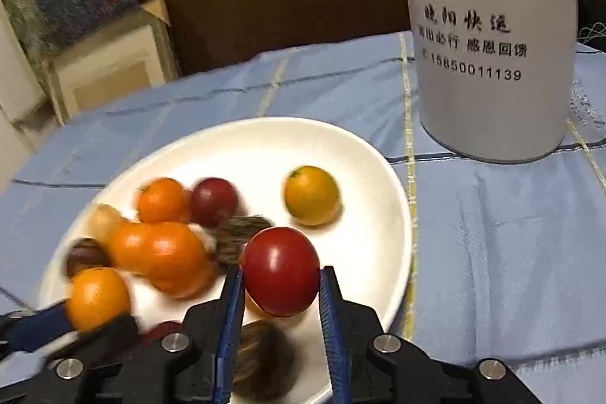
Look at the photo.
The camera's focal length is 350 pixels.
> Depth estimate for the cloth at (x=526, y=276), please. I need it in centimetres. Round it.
From the lens, the cloth at (x=526, y=276) is about 16 cm away.
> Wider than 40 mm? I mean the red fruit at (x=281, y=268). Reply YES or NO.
NO
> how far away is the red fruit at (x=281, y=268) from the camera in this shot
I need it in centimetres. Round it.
Along the camera's viewing axis, the red fruit at (x=281, y=268) is 11 cm out.
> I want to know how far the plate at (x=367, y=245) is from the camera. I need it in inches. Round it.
The plate at (x=367, y=245) is at a depth of 8 in.
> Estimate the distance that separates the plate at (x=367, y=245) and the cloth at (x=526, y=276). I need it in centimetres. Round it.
The segment joining the plate at (x=367, y=245) and the cloth at (x=526, y=276) has a length of 10 cm.
